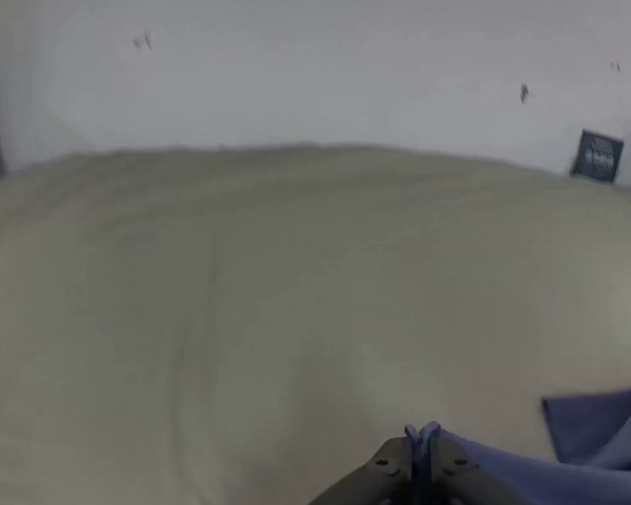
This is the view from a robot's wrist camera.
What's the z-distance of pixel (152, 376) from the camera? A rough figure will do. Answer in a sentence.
I'd say 28 cm.

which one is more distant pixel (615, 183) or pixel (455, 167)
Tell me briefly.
Looks like pixel (615, 183).

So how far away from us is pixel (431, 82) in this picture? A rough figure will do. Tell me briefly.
Close to 78 cm.

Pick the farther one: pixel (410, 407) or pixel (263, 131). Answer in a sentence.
It's pixel (263, 131).

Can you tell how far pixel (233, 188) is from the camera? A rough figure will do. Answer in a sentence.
I'd say 58 cm.

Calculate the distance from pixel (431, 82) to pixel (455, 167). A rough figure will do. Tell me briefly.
approx 25 cm

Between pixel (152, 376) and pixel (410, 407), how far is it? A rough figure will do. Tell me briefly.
Around 22 cm.

